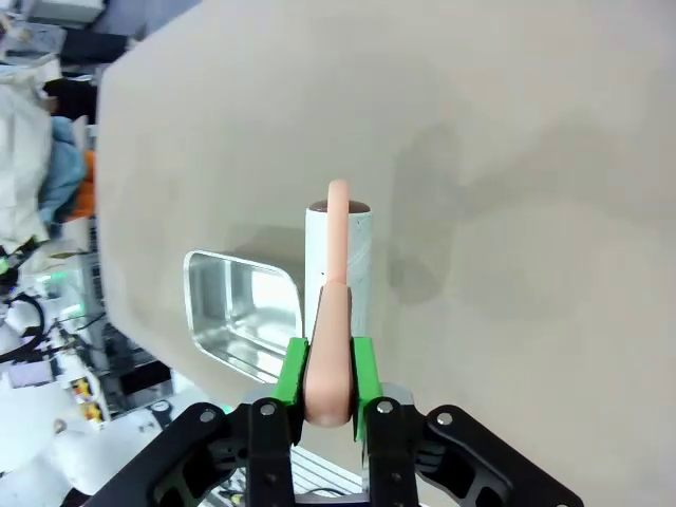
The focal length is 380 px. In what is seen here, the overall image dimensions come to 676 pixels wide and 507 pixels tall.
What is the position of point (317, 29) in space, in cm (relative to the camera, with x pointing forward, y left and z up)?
(33.7, 2.2, 23.3)

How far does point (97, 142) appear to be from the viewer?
28.31 inches

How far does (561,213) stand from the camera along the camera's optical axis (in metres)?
0.241

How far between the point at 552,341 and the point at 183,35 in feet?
1.983

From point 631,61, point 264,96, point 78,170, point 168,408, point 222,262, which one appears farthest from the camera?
point 78,170

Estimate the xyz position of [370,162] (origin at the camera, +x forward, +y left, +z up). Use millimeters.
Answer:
(328, -27, 86)

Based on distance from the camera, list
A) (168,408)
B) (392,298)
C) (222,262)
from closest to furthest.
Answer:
(392,298), (222,262), (168,408)

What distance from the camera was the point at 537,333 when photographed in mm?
262

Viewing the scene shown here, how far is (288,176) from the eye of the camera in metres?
0.386

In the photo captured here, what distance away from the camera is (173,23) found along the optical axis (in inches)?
19.19

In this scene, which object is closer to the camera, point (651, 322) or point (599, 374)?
point (651, 322)

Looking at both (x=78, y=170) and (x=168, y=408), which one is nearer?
(x=168, y=408)

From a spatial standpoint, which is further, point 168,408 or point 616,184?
point 168,408

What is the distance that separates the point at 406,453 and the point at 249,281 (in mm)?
381

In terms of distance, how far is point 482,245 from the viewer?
0.281m

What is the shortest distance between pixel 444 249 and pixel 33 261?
127.2 centimetres

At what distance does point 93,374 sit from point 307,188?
70.35 inches

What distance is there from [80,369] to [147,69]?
1.783 m

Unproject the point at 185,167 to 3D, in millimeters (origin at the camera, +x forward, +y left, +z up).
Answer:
(501, 218, 131)

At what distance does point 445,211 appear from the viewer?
29.6cm

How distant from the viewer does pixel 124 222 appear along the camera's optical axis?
657mm

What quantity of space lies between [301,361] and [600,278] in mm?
223

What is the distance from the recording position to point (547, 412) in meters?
0.261
